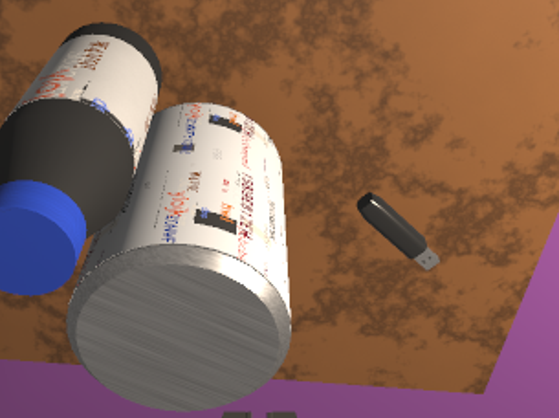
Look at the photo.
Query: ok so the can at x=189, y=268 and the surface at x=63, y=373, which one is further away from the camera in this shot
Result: My answer is the surface at x=63, y=373.
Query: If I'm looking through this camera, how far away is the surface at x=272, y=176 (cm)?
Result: It's about 26.8 centimeters away.
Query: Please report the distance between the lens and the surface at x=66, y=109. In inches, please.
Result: Approximately 7.9 inches.
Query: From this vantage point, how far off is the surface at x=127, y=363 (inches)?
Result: I'd say 8.8 inches.
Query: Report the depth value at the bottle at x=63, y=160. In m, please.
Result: That's 0.189 meters.
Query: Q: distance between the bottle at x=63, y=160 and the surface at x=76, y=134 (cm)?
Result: They're about 1.0 centimeters apart.
